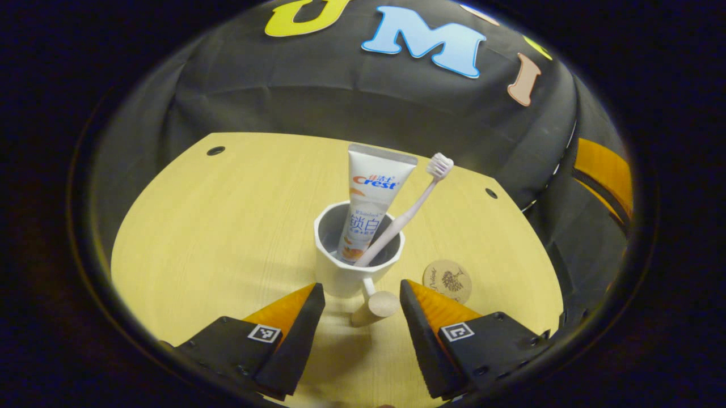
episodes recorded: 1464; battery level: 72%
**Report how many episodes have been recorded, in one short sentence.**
1464 episodes have been recorded.

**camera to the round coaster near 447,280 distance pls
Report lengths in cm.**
26.2

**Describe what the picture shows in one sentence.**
A wide-angle view shows a white cup holding a toothpaste tube and a toothbrush on a light wooden table, with gripper jaws in the foreground and colourful letters on a dark backdrop.

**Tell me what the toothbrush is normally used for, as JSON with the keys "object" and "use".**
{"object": "toothbrush", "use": "cleaning teeth"}

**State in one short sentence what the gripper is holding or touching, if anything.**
The gripper's jaws are open and do not appear to be holding anything.

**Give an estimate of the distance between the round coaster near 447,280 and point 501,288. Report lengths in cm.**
15.6

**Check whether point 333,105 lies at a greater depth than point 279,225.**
yep

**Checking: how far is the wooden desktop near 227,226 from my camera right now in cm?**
24.9

